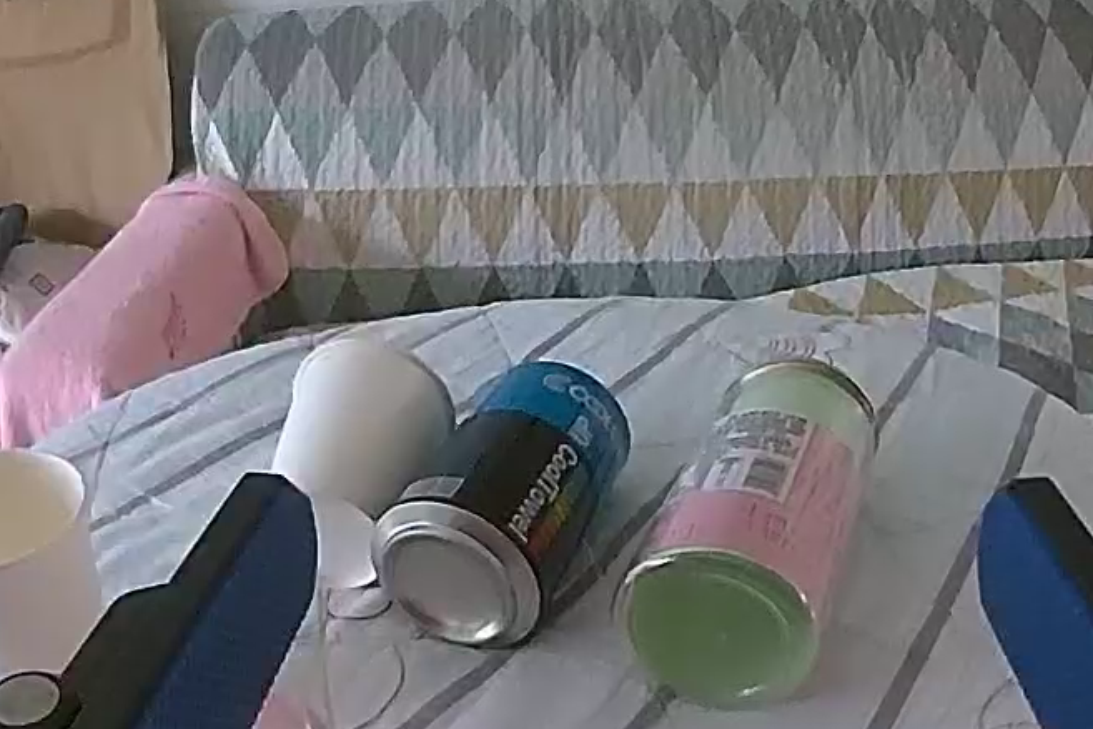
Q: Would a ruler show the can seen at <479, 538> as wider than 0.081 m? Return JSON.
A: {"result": false}
